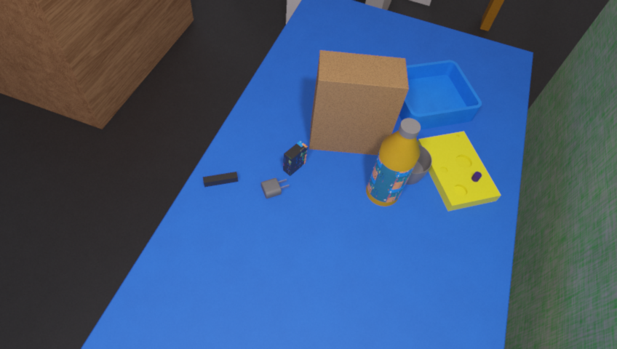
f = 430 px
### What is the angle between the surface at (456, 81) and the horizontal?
88 degrees

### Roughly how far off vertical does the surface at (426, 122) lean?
0 degrees

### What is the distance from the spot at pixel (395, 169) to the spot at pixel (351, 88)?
14.9 centimetres

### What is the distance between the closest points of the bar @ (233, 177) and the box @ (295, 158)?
8.5 centimetres

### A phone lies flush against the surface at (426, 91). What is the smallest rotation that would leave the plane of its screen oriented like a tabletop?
0 degrees

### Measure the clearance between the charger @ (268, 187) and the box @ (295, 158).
1.6 centimetres

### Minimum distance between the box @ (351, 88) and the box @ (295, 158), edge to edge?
3.0 centimetres

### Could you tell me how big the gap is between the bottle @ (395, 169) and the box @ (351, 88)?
5.1 centimetres

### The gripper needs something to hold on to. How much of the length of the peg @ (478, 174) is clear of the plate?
1.5 centimetres

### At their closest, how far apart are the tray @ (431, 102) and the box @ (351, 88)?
4.9 centimetres

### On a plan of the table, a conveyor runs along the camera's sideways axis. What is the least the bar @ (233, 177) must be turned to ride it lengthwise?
14 degrees

